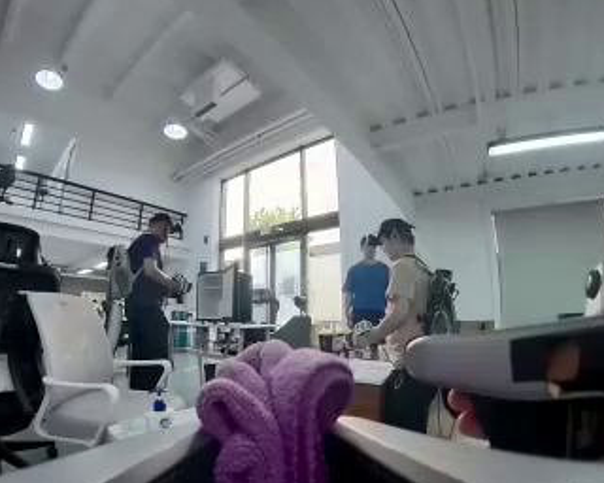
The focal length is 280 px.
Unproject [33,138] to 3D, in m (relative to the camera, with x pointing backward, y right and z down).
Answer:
(-4.175, -5.211, -2.263)

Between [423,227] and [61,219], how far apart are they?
6279 mm

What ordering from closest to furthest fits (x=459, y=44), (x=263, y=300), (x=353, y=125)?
(x=459, y=44)
(x=353, y=125)
(x=263, y=300)

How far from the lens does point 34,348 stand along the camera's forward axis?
84.0cm

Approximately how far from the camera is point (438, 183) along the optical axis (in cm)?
392.7

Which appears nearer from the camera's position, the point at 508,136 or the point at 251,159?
the point at 508,136

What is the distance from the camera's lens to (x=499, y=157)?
123.16 inches

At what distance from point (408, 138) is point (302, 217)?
10.427 ft

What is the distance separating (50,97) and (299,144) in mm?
5138

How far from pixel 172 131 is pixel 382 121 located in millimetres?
4657

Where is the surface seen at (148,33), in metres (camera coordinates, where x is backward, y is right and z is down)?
(-3.994, -2.484, -3.674)

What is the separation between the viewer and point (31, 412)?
0.716 metres

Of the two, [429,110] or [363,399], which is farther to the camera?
[429,110]

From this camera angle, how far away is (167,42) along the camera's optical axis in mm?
4113

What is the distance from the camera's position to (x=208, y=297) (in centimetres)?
240.8

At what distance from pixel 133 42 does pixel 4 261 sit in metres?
5.268

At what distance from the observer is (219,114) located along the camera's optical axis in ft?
18.539

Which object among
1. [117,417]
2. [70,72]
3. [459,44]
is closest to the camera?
[117,417]

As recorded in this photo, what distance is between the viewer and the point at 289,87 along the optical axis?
184.6 cm

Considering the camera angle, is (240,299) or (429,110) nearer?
(240,299)

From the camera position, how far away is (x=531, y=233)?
3.502m

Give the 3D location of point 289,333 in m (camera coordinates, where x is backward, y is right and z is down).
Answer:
(-1.957, -0.080, 0.650)

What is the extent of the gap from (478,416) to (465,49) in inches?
95.68
